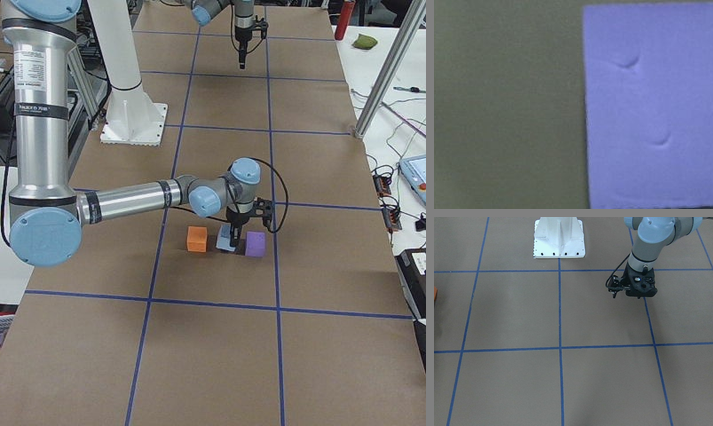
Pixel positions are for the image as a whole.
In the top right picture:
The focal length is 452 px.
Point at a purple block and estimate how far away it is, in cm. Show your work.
Position in the image: (687, 103)
Endpoints: (685, 3), (690, 207)
Size in the image = sqrt((690 - 685)^2 + (207 - 3)^2) = 204 px
Actual size: about 6.1 cm
Distance from the camera = focal length * actual size / size in the image = 452 * 6.1 / 204 = 13.5 cm
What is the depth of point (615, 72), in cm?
13.2
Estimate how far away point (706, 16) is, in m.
0.134
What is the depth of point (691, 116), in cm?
13.5
